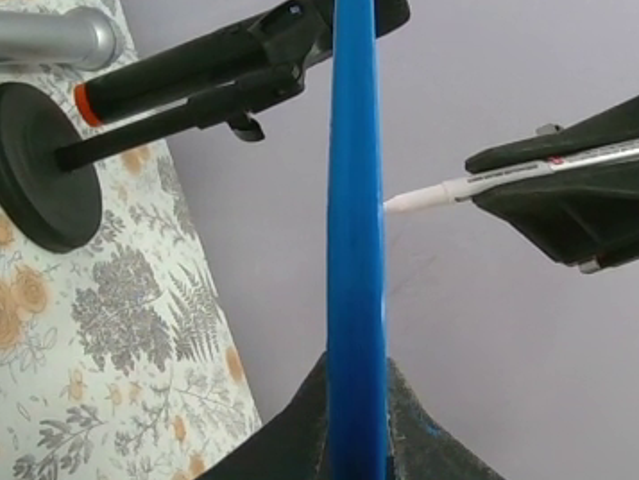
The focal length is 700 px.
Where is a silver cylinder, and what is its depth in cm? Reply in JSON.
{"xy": [83, 40], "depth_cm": 51.8}
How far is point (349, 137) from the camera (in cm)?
9.5
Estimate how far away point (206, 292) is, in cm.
72.1
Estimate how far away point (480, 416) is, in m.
0.806
